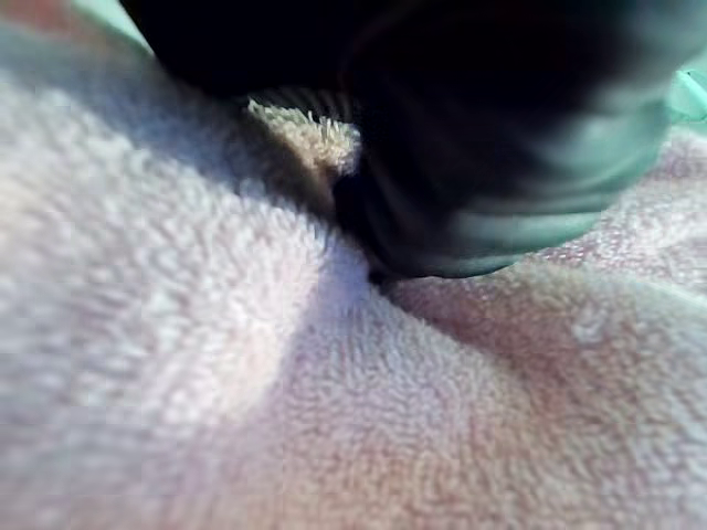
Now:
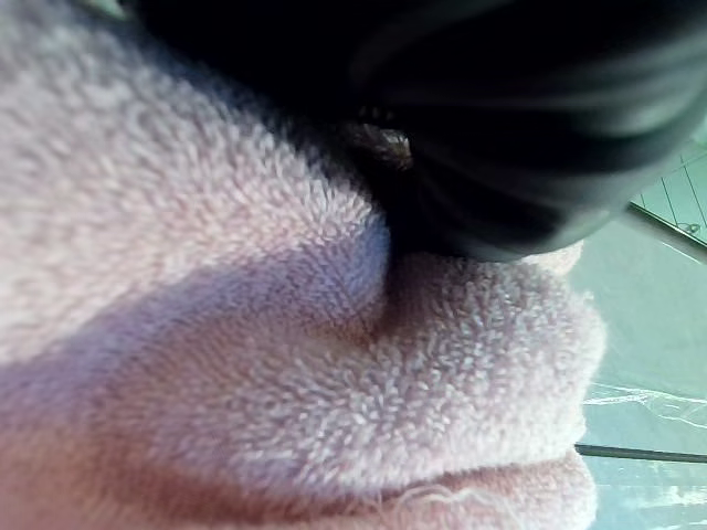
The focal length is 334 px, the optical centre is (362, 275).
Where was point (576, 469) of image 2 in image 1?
out of view
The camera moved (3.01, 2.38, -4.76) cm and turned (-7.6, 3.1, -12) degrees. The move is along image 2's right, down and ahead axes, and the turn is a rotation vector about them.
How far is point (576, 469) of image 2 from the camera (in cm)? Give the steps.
In image 1: out of view, so can't triangulate
Estimated depth ~ 6.7 cm
